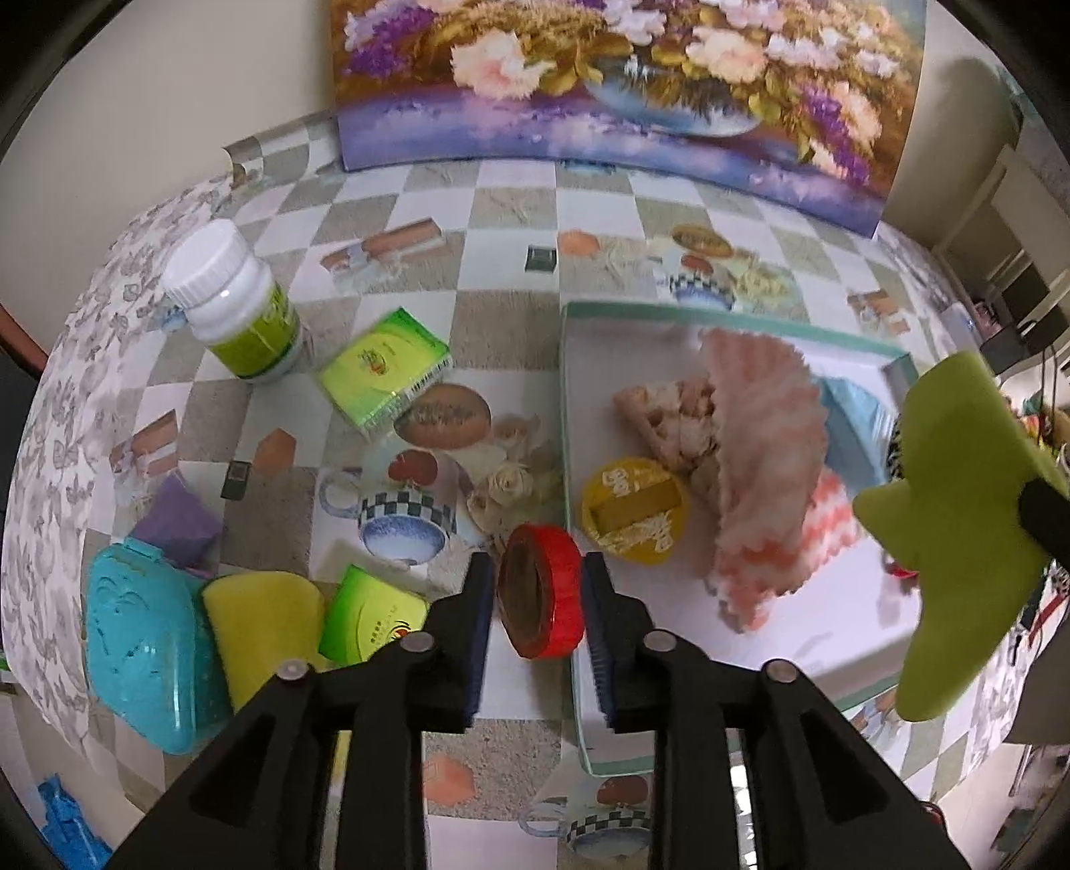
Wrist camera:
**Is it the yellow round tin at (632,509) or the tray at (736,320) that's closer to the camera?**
yellow round tin

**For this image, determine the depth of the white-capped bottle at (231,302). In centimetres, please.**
15.7

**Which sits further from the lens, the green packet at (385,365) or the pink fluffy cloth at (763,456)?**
green packet

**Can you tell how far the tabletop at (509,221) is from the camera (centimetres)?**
27.2

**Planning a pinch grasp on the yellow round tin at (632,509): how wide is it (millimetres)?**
52

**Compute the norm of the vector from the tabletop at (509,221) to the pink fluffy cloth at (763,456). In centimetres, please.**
24.4

